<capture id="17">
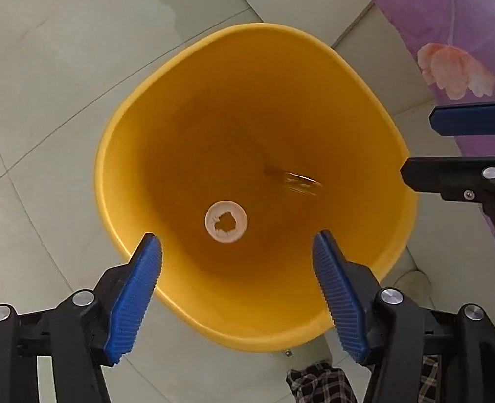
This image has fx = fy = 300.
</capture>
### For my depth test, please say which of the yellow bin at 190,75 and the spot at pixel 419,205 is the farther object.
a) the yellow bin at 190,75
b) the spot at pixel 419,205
b) the spot at pixel 419,205

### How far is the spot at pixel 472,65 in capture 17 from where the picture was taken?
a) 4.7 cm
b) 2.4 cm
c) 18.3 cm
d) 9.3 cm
c) 18.3 cm

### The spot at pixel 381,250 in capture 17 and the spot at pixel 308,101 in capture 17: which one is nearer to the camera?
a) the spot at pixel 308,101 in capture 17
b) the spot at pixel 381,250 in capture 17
b) the spot at pixel 381,250 in capture 17

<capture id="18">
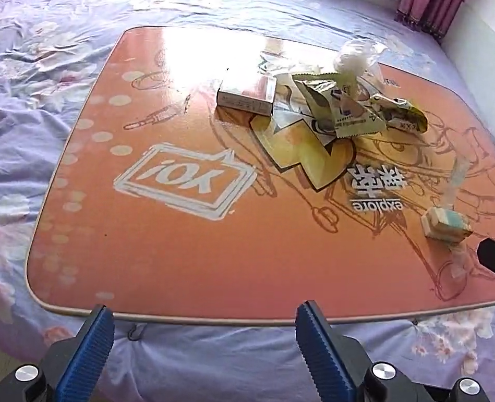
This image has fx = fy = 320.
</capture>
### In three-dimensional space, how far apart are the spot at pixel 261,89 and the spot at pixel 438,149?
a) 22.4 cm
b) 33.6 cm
a) 22.4 cm

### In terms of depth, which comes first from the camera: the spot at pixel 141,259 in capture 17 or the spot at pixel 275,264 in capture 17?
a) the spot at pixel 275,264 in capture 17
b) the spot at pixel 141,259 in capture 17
b) the spot at pixel 141,259 in capture 17

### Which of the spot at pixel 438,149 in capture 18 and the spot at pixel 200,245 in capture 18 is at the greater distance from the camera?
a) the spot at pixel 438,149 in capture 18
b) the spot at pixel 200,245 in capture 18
a) the spot at pixel 438,149 in capture 18

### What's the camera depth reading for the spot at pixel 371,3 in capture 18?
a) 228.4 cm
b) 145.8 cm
b) 145.8 cm

